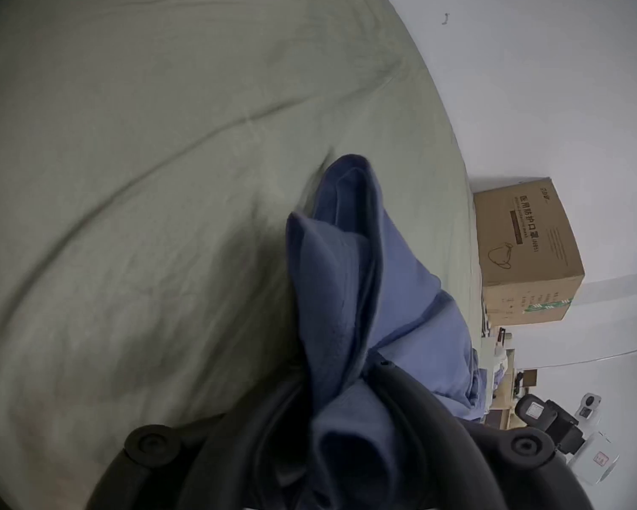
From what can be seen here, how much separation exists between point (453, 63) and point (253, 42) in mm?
1024

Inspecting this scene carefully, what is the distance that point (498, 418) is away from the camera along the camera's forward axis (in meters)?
1.483

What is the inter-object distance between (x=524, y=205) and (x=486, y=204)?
0.211m

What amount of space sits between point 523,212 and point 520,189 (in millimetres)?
177

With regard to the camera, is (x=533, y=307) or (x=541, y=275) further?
(x=533, y=307)

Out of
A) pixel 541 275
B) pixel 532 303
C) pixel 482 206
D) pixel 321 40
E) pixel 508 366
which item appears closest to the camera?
pixel 321 40

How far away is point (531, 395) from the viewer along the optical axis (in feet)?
0.604

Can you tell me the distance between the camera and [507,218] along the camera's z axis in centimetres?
93.5

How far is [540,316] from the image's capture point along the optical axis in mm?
882

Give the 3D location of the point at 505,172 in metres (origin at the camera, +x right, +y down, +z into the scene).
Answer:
(0.972, -0.434, 0.959)

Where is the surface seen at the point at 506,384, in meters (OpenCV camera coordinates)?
(1.401, 1.013, 1.283)

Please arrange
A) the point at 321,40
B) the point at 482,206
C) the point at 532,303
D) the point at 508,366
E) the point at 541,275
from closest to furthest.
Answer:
the point at 321,40
the point at 541,275
the point at 532,303
the point at 482,206
the point at 508,366

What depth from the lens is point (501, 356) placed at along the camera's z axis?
72.4 cm

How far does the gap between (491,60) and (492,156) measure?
0.497 meters

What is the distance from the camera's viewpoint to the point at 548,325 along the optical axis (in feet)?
6.298

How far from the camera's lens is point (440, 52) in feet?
2.058

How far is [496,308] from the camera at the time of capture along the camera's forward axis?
95.3 cm

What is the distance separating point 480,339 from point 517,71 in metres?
1.103

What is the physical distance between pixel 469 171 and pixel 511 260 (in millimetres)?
523

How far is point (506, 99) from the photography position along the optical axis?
660 mm

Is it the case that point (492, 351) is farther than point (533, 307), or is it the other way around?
point (533, 307)

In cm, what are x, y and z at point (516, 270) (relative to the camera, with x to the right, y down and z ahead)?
(83.4, 7.3, 78.9)

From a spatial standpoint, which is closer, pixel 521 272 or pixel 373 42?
pixel 373 42
